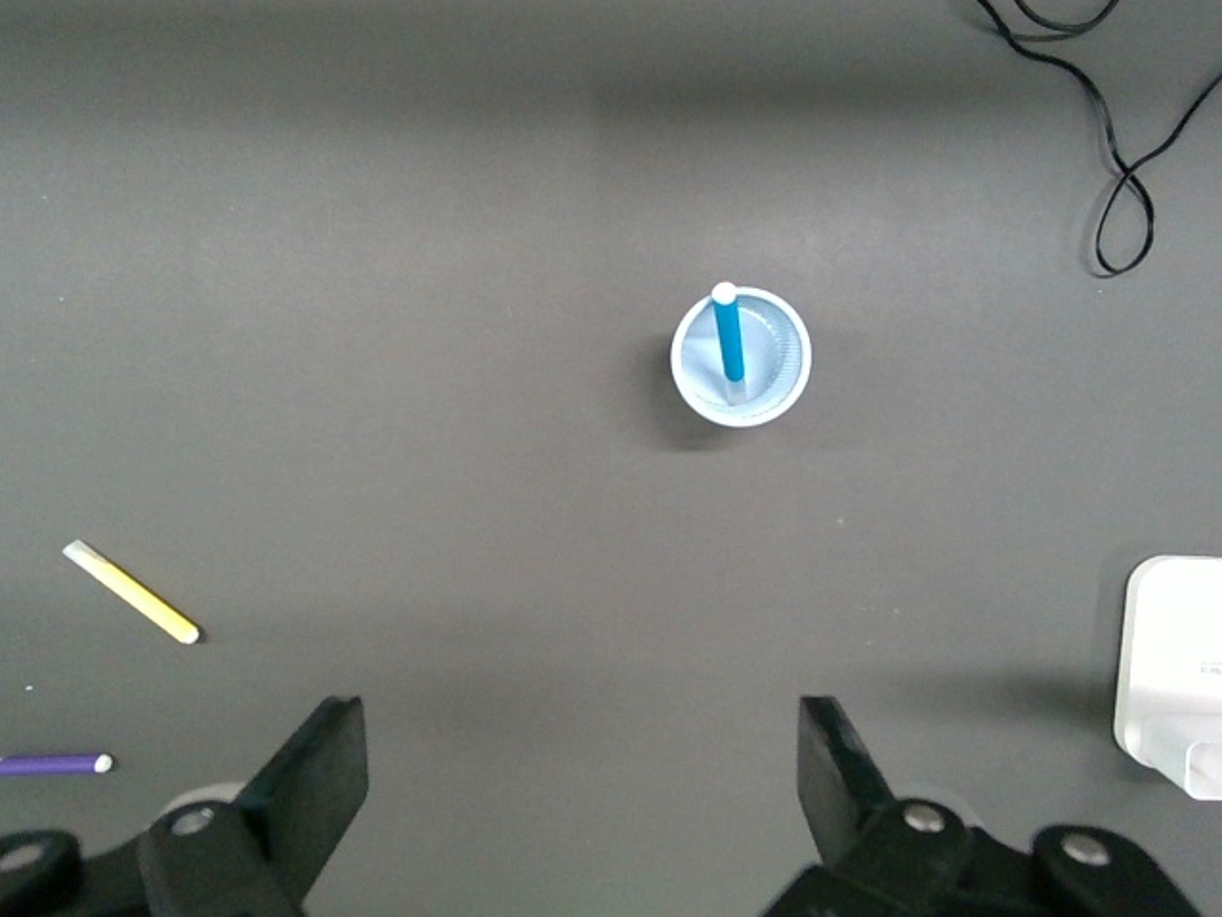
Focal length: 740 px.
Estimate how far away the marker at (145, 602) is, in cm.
63.4
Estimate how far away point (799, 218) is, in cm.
56.1
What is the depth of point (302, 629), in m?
0.623
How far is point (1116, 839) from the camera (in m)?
0.096
